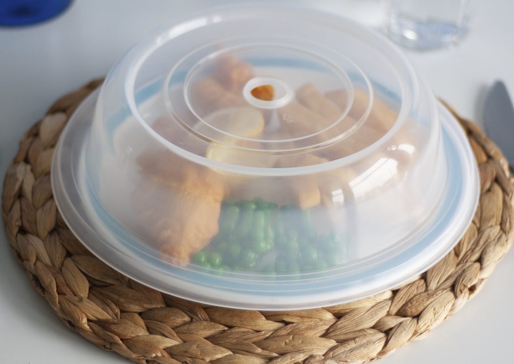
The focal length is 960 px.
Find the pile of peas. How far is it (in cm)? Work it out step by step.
Pixel: (269, 240)
Endpoints: (197, 252), (347, 245)
Size in pixels = √((347 - 197)² + (252 - 245)²) = 150 px
Real size ≈ 9.1 cm
Depth = focal length · real size / size in pixels = 960 · 9.1 / 150 = 58.2 cm
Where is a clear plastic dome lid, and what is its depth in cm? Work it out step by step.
Pixel: (265, 162)
Endpoints: (56, 155), (473, 172)
Size in pixels = √((473 - 56)² + (172 - 155)²) = 417 px
Real size ≈ 26.4 cm
Depth = focal length · real size / size in pixels = 960 · 26.4 / 417 = 60.8 cm
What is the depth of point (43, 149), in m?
0.695
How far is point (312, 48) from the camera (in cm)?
68.1
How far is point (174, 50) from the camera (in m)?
0.676
